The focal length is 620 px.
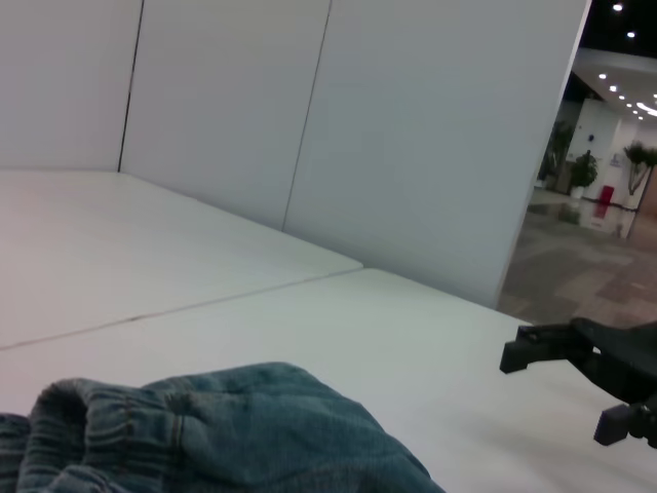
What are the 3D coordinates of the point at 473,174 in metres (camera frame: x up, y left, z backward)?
(0.114, -0.228, -0.941)

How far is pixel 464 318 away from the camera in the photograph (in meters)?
0.821

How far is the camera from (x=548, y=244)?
17.483 feet

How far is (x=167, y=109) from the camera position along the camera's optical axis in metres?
1.212

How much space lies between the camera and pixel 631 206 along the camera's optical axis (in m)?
4.903

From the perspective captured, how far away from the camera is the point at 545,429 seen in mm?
553

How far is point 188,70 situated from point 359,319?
682 mm

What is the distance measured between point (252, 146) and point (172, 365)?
0.678 m

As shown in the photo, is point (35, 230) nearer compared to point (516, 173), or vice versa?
point (35, 230)

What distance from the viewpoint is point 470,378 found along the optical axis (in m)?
0.628

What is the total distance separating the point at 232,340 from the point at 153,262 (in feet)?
0.745

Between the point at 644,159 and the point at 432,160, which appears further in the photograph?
the point at 644,159

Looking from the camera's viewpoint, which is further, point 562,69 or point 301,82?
point 301,82

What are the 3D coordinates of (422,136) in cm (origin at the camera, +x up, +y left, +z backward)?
(17.7, -15.6, -97.4)

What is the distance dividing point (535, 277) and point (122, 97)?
11.870 ft

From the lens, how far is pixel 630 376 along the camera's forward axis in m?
0.443

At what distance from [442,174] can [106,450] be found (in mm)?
773

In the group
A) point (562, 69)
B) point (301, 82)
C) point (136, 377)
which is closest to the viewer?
point (136, 377)

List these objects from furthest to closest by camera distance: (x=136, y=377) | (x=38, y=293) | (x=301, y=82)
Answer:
1. (x=301, y=82)
2. (x=38, y=293)
3. (x=136, y=377)

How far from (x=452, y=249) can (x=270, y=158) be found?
1.201 feet

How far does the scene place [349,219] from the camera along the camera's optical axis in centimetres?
105.6

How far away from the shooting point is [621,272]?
16.488ft

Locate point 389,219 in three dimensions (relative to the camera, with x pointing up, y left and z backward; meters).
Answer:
(0.050, -0.111, -1.019)
